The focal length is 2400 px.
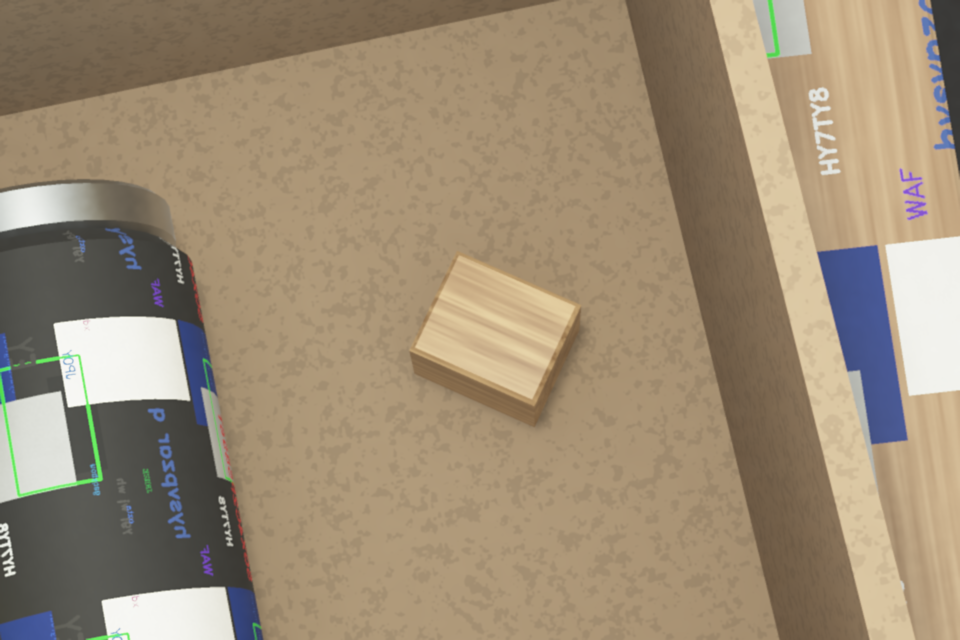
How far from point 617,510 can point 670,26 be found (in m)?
0.152

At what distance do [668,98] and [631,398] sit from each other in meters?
0.094

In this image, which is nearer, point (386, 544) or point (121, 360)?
point (121, 360)

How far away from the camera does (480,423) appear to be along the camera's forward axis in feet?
2.423

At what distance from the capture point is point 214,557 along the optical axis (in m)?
0.662

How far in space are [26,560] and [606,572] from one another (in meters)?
0.181

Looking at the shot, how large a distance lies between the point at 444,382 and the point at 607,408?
5.1 centimetres

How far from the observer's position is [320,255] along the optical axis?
2.469ft

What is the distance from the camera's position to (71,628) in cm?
63.8

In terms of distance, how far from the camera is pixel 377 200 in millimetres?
757

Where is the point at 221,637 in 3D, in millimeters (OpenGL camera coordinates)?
(-70, -86, -654)

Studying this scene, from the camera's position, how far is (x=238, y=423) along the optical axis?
0.740 meters

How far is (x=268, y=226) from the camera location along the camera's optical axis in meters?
0.755

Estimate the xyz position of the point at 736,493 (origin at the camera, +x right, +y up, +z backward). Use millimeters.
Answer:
(78, -53, -732)

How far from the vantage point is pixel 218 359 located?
0.745 metres

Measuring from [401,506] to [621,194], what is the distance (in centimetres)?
12.0

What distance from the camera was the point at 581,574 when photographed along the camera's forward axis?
0.727m

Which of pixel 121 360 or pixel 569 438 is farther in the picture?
pixel 569 438

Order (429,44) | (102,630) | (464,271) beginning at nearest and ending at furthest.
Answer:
(102,630) < (464,271) < (429,44)

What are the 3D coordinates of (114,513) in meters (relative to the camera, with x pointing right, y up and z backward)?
(-0.098, -0.052, -0.647)

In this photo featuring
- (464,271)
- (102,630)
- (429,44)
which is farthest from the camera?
(429,44)

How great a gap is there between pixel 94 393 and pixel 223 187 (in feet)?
0.402

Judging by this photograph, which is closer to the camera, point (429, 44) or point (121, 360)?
point (121, 360)
